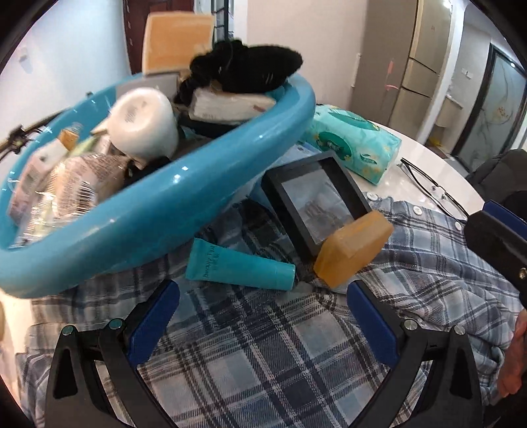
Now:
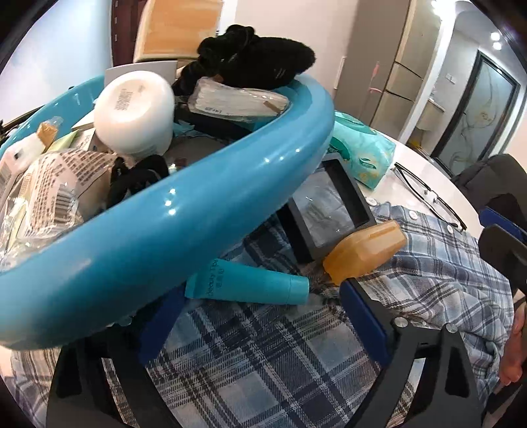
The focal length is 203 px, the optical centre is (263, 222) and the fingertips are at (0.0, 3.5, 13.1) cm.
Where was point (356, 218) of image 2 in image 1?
[355, 212]
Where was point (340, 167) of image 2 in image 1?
[335, 164]
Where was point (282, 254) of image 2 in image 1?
[277, 244]
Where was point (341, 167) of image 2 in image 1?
[336, 164]
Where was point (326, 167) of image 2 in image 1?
[322, 165]
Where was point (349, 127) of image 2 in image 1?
[350, 124]
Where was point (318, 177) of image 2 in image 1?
[315, 174]
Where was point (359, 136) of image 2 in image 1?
[360, 132]
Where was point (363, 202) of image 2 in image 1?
[360, 197]
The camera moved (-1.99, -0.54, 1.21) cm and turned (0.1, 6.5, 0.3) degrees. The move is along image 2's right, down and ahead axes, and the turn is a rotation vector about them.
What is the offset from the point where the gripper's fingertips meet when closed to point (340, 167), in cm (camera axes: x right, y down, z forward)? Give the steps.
In image 1: (335, 164)
Lens distortion: small
Without the rotation = (335, 164) rotated by (-0.1, -6.5, -0.3) degrees = (310, 166)
Parallax in x = 310 - 340 = -30 px
Pixels from centre = 310 - 263 = 47 px
Depth = (focal length * move right - pixels from centre * move ahead) / parallax = (203 * (-1.99) - 47 * 1.21) / (-30) = (-403.97 - 56.87) / (-30) = -460.84 / (-30) = 15.4 cm
Right of the camera ~ 6.4 cm
Down from the camera ~ -4.5 cm
From the fingertips = (right, down, depth) - fingertips = (6.4, -4.5, 15.4) - (0.0, 3.5, 13.1) = (6.4, -8.0, 2.3) cm
Would the fingertips close on that exact spot? no
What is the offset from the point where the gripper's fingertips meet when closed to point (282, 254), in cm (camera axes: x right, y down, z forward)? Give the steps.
In image 1: (277, 244)
Lens distortion: small
Without the rotation = (277, 244) rotated by (-0.1, -6.5, -0.3) degrees = (254, 244)
Parallax in x = 254 - 282 = -28 px
Pixels from centre = 254 - 263 = -9 px
Depth = (focal length * move right - pixels from centre * move ahead) / parallax = (203 * (-1.99) - (-9) * 1.21) / (-28) = (-403.97 - (-10.89)) / (-28) = -393.08 / (-28) = 14.0 cm
Right of the camera = (x - centre x) * depth / focal length = (282 - 263) * 14.0 / 203 = 1.3 cm
Down from the camera = (y - centre y) * depth / focal length = (254 - 222) * 14.0 / 203 = 2.2 cm
From the fingertips = (right, down, depth) - fingertips = (1.3, 2.2, 14.0) - (0.0, 3.5, 13.1) = (1.3, -1.3, 0.9) cm
Would the fingertips close on that exact spot? maybe
